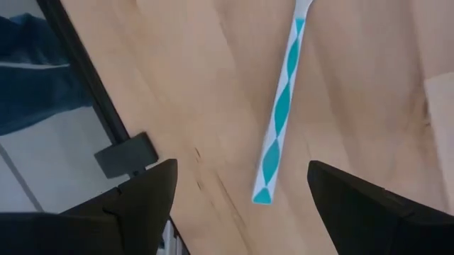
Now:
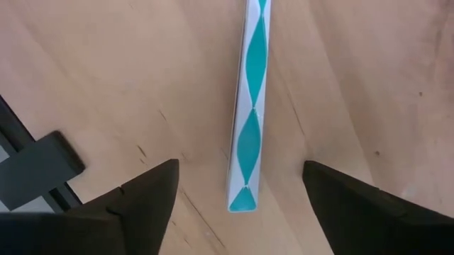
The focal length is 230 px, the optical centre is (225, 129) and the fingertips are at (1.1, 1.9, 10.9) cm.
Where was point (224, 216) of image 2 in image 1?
[248, 205]
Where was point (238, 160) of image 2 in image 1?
[262, 169]
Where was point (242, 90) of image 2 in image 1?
[270, 126]
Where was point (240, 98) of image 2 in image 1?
[268, 130]
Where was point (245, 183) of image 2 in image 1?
[265, 184]
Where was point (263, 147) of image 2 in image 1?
[280, 163]
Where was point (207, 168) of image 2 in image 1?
[240, 171]
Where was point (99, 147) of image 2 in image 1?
[170, 146]
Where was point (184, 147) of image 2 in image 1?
[226, 154]
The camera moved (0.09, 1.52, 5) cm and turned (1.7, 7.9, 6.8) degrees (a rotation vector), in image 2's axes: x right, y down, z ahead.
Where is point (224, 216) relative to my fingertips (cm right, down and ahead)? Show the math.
Same point in image 1: (248, 205)
Lens distortion: small
Without the rotation = (248, 205) rotated by (-1.7, -7.9, -6.8) degrees = (226, 211)
Disparity in y = 211 - 216 = -5 px, too small to triangulate
Depth: about 12.2 cm
Right of the camera = (x - centre x) * depth / focal length = (224 - 225) * 12.2 / 230 = -0.1 cm
Down from the camera = (y - centre y) * depth / focal length = (216 - 129) * 12.2 / 230 = 4.6 cm
From the fingertips = (right, down, depth) - fingertips = (-0.1, 4.6, 12.2) - (1.1, 1.9, 10.9) = (-1.2, 2.7, 1.3) cm
Between the fingers? no
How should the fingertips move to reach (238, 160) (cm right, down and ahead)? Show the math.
Same point in image 1: (262, 169)
Lens distortion: small
Without the rotation = (262, 169) rotated by (-1.7, -7.9, -6.8) degrees = (235, 173)
Disparity in y = 173 - 160 = 13 px
Pixels from centre = 173 - 129 = 44 px
Depth = (focal length * move down - pixels from centre * move ahead) / disparity = (230 * 1.52 - 44 * 5) / 13 = (349.6 - 220) / 13 = 129.6 / 13 = 10.0 cm
Right of the camera = (x - centre x) * depth / focal length = (238 - 225) * 10.0 / 230 = 0.6 cm
Down from the camera = (y - centre y) * depth / focal length = (160 - 129) * 10.0 / 230 = 1.3 cm
From the fingertips = (right, down, depth) - fingertips = (0.6, 1.3, 10.0) - (1.1, 1.9, 10.9) = (-0.5, -0.6, -0.9) cm
Between the fingers? yes
